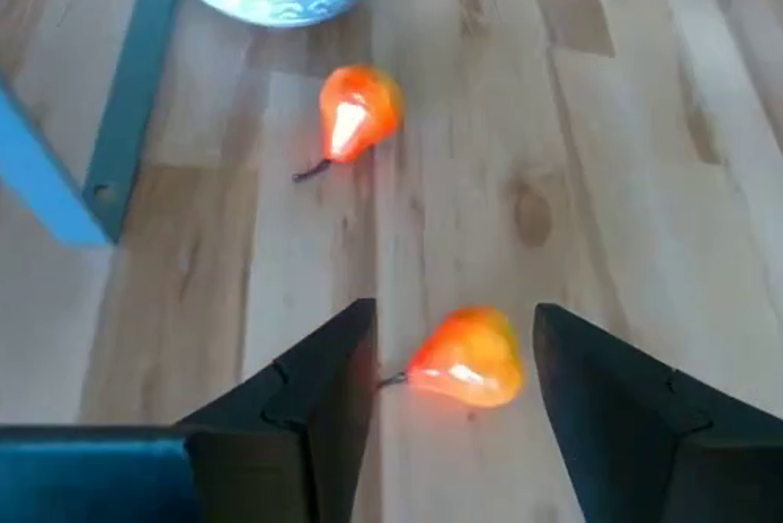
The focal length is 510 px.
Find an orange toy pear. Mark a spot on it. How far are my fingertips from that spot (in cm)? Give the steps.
Where the fingertips would meet: pixel (458, 333), depth ≈ 11.0 cm
Orange toy pear: pixel (465, 366), depth ≈ 15.4 cm
Ahead = object depth − fingertip depth = 15.4 − 11.0 = 4.4 cm
Right of the fingertips ≈ 0.6 cm
Down from the fingertips ≈ 1.8 cm
Straight-line distance = √(ahead² + right² + down²) = √(4.4² + 0.6² + 1.8²) = 4.8 cm
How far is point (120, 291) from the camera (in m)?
0.16
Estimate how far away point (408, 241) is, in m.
0.19
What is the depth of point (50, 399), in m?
0.14
